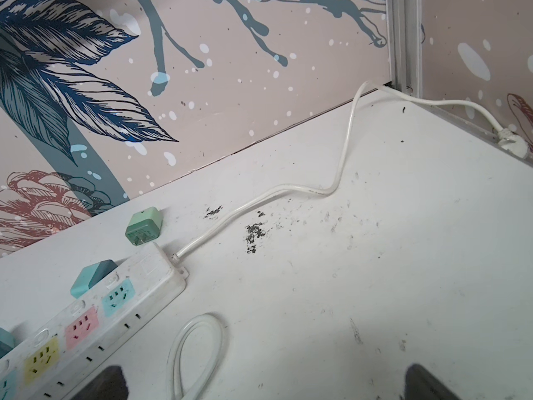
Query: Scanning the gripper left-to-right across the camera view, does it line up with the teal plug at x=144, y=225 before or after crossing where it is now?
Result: Before.
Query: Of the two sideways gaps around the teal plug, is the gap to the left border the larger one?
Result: No.
